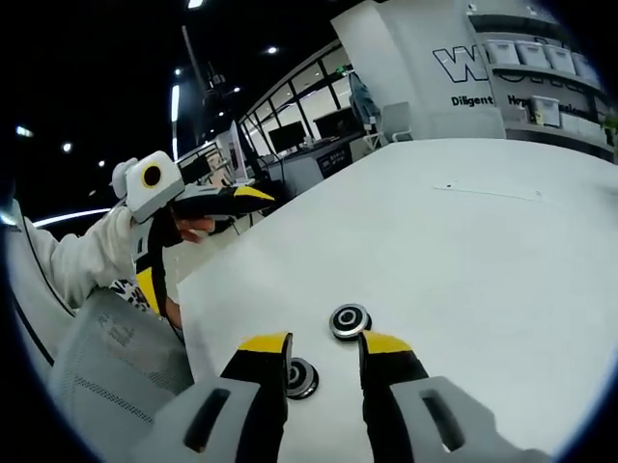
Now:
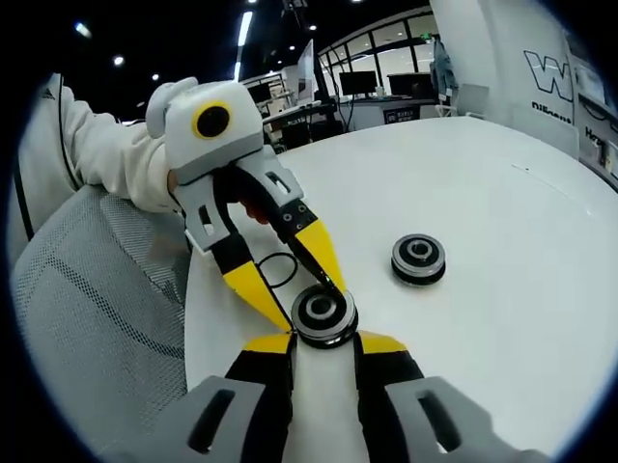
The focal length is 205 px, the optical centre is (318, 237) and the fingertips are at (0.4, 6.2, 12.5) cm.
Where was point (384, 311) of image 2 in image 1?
[333, 364]
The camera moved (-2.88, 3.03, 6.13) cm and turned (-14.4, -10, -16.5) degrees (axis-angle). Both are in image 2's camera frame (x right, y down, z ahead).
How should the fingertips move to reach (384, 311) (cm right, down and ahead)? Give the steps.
Same point in image 1: (333, 364)
Lens distortion: too large to triangulate
Estimated depth ≈ 13.1 cm
Right of the camera ≈ 4.6 cm
Down from the camera ≈ 5.1 cm
From the fingertips = (right, down, depth) − fingertips = (4.6, 5.1, 13.1) − (0.4, 6.2, 12.5) = (4.2, -1.1, 0.6) cm
Is that point where the fingertips would close? maybe
